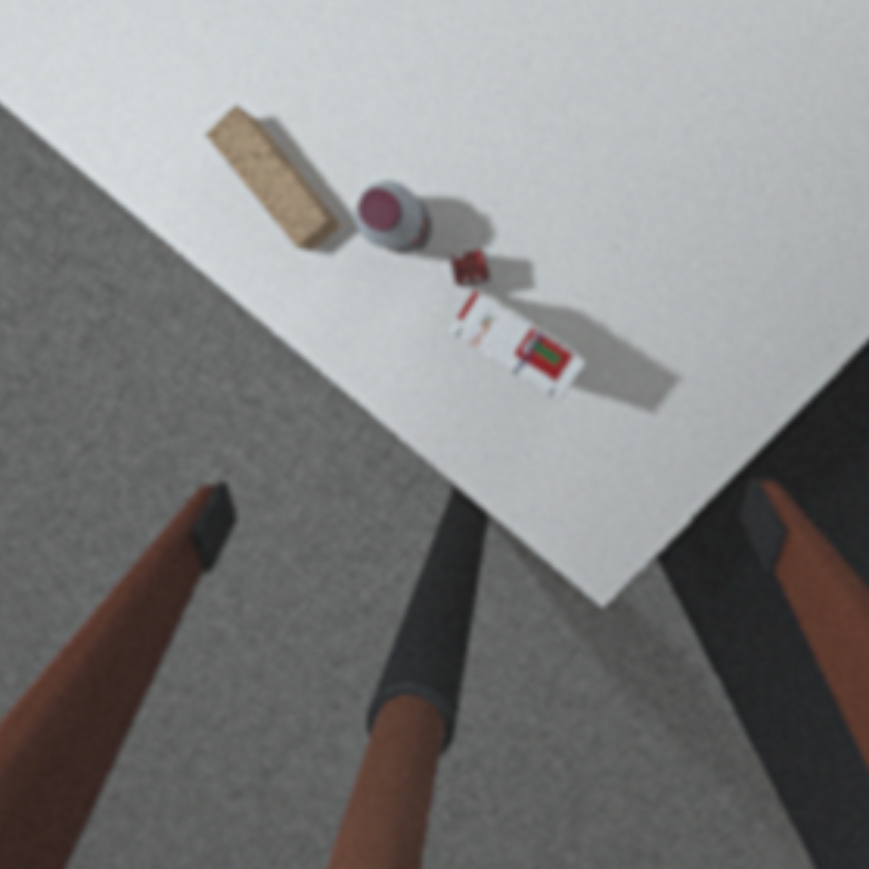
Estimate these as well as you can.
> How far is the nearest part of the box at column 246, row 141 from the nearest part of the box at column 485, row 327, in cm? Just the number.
13.8
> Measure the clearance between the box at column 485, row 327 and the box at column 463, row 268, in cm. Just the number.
0.9
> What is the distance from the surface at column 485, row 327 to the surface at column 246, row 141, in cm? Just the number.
26.0
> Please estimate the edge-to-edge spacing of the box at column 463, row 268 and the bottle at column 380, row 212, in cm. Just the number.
3.0
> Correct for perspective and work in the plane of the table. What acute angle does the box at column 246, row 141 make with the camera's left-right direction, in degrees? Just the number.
51
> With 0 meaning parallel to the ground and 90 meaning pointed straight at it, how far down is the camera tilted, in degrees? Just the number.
75
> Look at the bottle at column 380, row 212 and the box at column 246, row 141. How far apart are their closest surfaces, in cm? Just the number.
3.1
